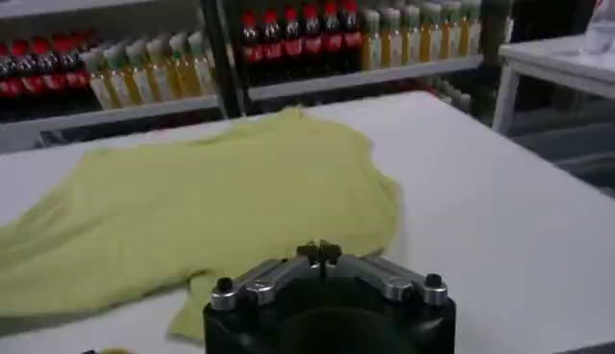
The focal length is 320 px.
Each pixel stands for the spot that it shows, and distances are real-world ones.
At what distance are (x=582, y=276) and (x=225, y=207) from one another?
1.244ft

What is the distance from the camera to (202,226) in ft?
1.27

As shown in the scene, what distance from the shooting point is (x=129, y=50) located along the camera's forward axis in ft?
3.53

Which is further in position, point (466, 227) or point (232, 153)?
point (232, 153)

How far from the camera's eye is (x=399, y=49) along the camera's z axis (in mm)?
1166

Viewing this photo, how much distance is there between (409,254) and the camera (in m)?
0.32

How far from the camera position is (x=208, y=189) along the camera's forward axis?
461 mm

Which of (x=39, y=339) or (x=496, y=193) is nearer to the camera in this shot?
(x=39, y=339)

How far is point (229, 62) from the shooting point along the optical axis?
1.03 m

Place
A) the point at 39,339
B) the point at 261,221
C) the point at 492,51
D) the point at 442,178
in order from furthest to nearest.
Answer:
1. the point at 492,51
2. the point at 442,178
3. the point at 261,221
4. the point at 39,339

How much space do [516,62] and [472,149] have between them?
744 millimetres

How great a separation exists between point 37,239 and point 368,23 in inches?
43.75

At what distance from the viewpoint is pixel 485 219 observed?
0.35 meters

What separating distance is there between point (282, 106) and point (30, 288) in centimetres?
116.0

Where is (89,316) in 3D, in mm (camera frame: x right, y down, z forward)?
(-204, 122, 289)

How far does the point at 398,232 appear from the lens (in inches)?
13.60

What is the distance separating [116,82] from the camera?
3.645 feet

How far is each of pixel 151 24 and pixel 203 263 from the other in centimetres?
133.5

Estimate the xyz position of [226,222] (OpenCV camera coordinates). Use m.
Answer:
(-0.103, 0.048, 0.387)

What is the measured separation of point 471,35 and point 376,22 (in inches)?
14.43

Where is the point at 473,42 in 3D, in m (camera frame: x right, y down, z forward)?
(0.606, -0.524, 1.180)

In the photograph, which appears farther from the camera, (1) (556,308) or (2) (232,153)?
(2) (232,153)

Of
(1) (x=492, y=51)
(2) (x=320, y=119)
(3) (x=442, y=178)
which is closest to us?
(3) (x=442, y=178)
